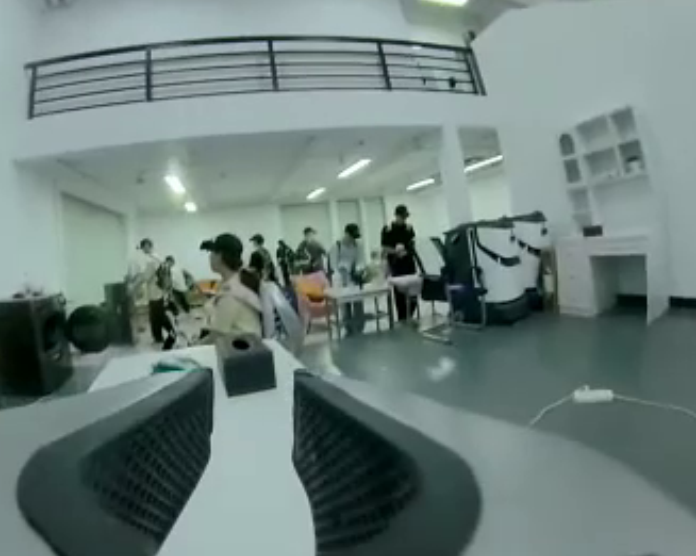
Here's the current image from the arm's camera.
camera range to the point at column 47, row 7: 1.947 m.
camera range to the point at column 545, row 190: 3.702 m.
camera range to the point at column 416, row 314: 4.406 m.
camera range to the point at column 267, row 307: 1.703 m.
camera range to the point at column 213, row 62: 2.901 m.
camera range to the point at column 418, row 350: 3.082 m.
